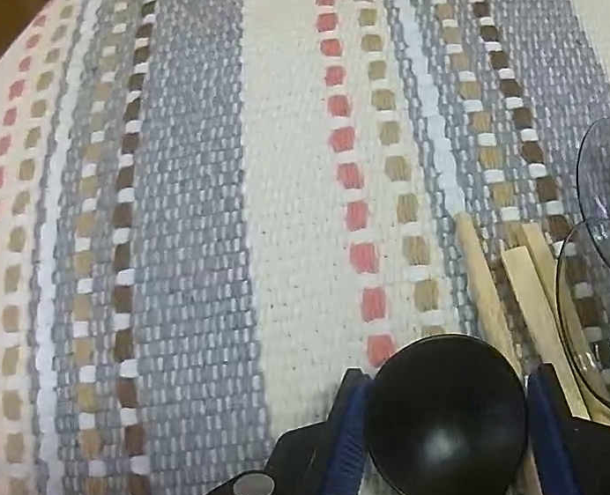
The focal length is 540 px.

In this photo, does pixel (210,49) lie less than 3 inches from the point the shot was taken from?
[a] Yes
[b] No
[b]
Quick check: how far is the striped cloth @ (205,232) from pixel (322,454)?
3 inches
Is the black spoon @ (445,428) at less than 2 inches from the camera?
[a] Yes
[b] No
[b]
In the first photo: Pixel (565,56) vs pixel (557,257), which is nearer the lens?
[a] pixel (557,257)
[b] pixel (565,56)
[a]
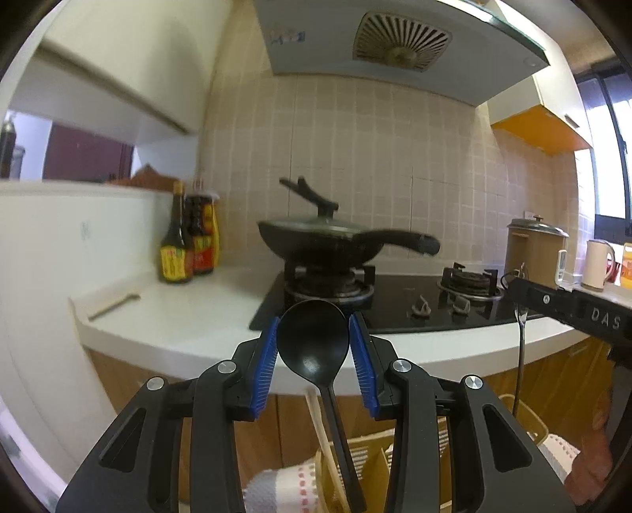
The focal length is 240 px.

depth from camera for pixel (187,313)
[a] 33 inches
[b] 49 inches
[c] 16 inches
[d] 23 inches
[c]
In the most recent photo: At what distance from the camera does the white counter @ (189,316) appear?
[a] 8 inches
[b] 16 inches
[b]
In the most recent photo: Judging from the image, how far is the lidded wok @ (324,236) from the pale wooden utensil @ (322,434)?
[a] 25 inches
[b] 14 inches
[b]
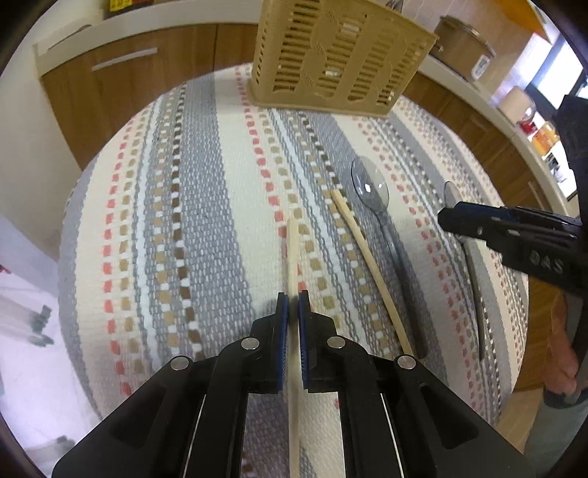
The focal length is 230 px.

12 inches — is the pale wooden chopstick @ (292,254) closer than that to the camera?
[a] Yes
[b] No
[a]
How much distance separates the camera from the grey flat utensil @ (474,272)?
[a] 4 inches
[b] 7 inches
[b]
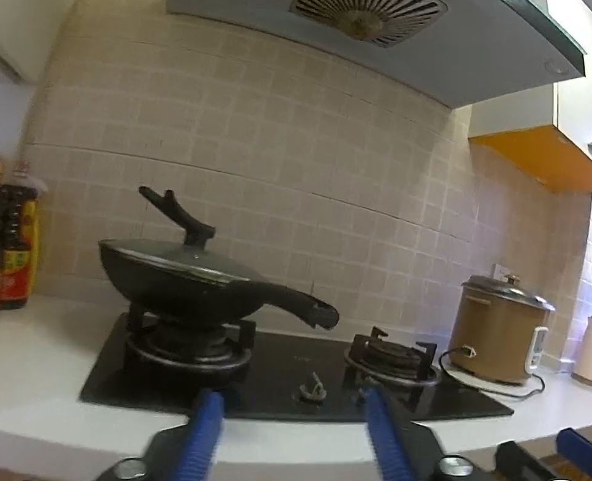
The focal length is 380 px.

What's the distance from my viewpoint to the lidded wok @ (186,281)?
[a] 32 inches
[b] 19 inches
[b]
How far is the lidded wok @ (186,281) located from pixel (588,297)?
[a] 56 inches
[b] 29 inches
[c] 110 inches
[a]
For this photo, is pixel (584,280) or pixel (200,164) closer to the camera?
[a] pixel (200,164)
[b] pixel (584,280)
[a]
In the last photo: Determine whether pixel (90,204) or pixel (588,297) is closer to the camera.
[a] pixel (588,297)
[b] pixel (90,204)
[b]
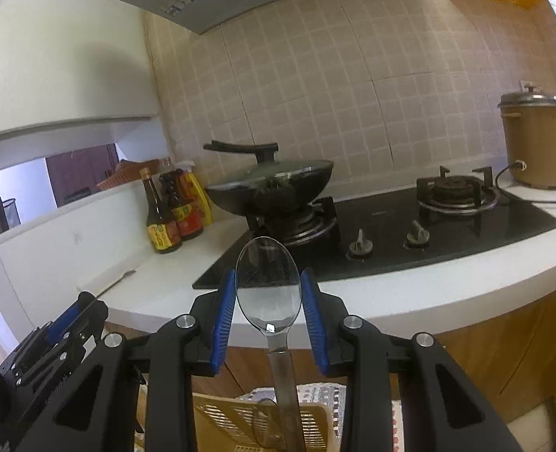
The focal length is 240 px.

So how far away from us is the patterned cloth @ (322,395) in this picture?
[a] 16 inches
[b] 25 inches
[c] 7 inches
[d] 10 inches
[d]
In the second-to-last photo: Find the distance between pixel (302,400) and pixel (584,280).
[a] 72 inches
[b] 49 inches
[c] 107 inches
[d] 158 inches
[b]
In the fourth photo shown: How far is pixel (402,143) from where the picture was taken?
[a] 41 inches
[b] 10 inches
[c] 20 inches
[a]
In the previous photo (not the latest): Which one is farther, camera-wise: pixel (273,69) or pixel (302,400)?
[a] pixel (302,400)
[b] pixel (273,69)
[b]
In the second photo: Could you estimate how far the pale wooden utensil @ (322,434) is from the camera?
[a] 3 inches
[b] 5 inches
[b]
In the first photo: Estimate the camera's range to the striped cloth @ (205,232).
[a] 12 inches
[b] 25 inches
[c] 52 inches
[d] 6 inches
[d]
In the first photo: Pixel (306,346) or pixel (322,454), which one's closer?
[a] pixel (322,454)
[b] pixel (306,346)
[a]
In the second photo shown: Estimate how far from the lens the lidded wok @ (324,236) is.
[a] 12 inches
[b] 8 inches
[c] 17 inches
[c]
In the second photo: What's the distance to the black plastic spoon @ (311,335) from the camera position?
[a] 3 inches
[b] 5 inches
[b]
